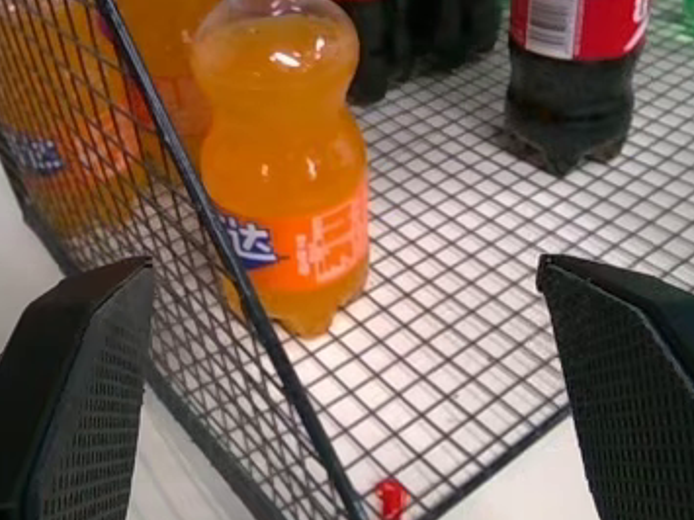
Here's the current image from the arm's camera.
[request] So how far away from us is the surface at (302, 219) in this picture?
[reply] The surface at (302, 219) sits about 27.1 cm away.
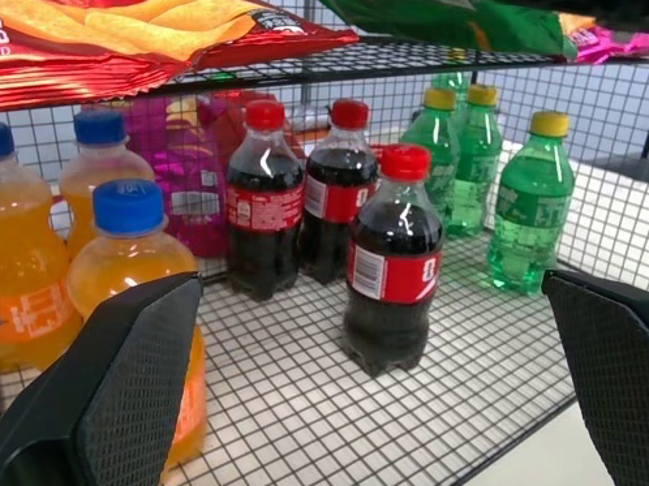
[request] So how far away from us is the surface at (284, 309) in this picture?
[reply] The surface at (284, 309) sits about 41.5 cm away.
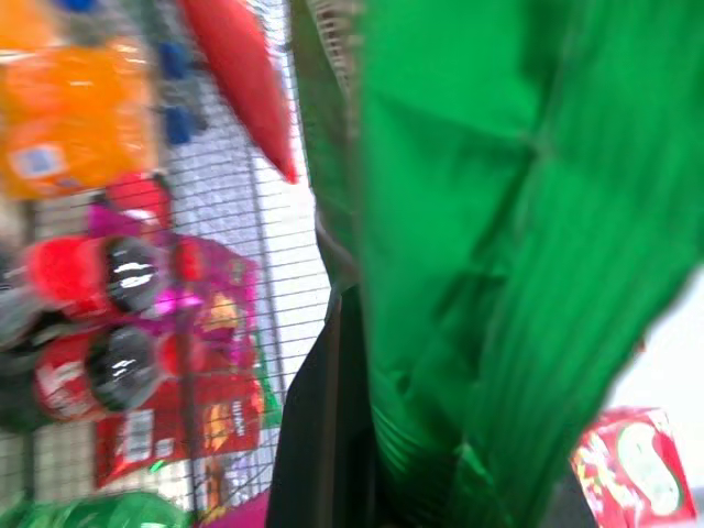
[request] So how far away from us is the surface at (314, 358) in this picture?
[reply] The surface at (314, 358) sits about 7.3 cm away.
